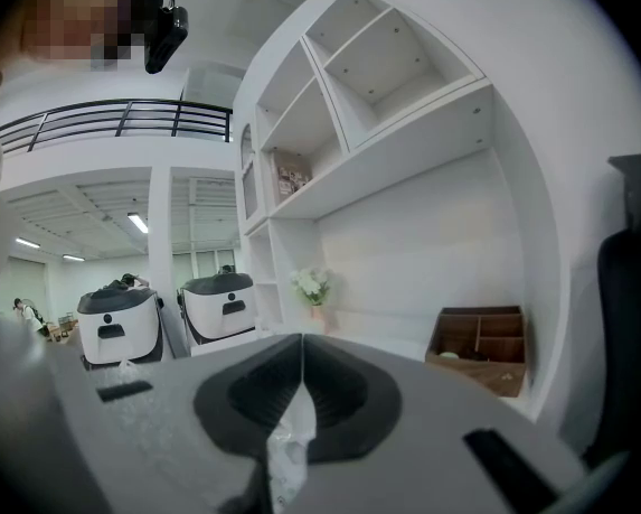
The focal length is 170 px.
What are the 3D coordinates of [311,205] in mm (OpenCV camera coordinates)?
(-31, -181, 574)

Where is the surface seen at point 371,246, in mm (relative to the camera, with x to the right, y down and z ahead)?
(182, -35, 584)

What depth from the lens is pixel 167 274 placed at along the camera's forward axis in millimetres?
1213

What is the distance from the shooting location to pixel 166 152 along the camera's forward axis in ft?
4.049

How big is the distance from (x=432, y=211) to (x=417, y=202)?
51 millimetres

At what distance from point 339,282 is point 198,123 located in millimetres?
2819

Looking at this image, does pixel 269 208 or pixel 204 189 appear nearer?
pixel 269 208

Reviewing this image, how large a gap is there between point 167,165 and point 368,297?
7.320 ft

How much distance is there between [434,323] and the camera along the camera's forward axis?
428mm

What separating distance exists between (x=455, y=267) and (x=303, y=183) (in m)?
0.647

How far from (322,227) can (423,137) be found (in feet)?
1.800

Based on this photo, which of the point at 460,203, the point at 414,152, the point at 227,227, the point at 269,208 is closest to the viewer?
the point at 414,152

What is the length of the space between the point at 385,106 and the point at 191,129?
259.3cm

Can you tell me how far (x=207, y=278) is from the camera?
39.50 inches

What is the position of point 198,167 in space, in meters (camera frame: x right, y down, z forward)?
(-1.376, -1.023, 1.501)

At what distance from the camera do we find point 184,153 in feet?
4.522

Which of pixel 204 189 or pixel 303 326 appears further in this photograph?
pixel 204 189

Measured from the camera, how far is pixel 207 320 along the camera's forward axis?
89.7 centimetres

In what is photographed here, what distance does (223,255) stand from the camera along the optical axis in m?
4.053

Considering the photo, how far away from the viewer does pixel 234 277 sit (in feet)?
3.570

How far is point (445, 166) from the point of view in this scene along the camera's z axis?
1.218 ft

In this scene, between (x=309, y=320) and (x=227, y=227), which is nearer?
(x=309, y=320)

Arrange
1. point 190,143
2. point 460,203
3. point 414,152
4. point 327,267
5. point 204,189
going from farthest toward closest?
point 204,189, point 190,143, point 327,267, point 460,203, point 414,152
